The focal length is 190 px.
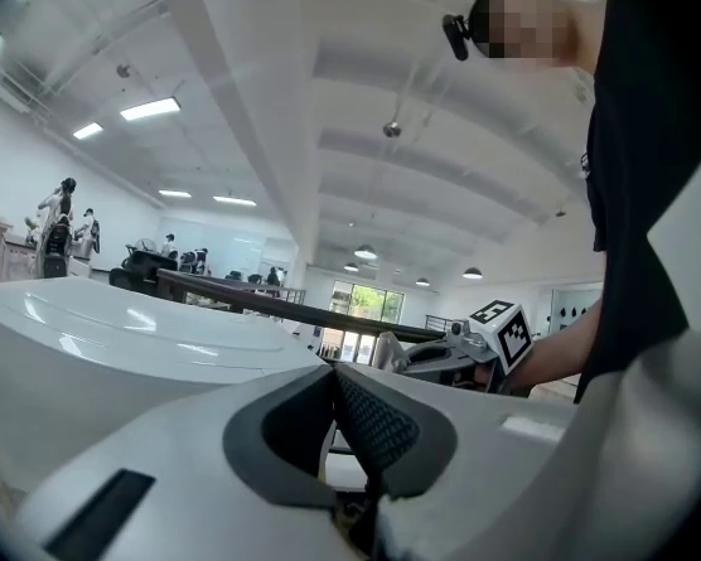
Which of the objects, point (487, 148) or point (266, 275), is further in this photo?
point (266, 275)

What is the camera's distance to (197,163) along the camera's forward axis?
3.397 m

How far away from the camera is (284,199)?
2337 millimetres

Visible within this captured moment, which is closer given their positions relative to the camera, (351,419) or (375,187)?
(351,419)

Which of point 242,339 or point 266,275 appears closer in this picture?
point 242,339

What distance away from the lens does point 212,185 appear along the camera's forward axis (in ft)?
13.882

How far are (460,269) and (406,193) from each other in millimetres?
3368

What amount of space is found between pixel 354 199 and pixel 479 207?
2.940m

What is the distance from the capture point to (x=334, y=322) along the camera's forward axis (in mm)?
931

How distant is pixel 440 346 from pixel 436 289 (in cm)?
678.8

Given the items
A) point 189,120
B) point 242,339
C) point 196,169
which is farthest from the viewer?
point 196,169

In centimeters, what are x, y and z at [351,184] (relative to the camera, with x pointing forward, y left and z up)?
(395.7, -3.6, 214.5)

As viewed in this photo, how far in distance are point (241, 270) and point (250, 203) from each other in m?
1.897

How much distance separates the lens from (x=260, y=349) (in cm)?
24.5

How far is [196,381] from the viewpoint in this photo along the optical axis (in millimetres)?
127

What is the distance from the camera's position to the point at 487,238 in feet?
15.102

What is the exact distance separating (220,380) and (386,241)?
594.7 centimetres

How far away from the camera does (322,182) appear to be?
4033 mm

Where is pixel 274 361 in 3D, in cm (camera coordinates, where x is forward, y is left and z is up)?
(22.0, 9.4, -10.3)

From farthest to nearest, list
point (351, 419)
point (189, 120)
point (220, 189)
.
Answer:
point (220, 189)
point (189, 120)
point (351, 419)

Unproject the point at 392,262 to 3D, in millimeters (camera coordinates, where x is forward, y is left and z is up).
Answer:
(6055, -1361, 559)

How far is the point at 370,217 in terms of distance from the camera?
5.039m

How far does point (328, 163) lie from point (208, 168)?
324.7cm
